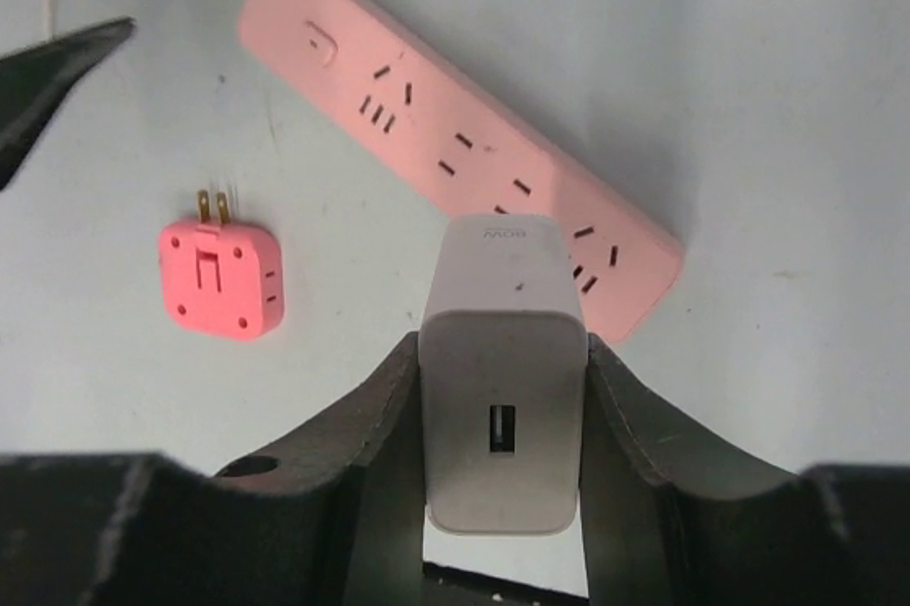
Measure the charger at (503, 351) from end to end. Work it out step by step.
Physical span ≈ 7.3 cm
Edges: (503, 216), (503, 533)
Span in the image = 533 - 216 = 317 px
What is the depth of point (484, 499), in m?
0.12
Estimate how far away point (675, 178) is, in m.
0.24
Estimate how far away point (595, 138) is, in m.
0.25
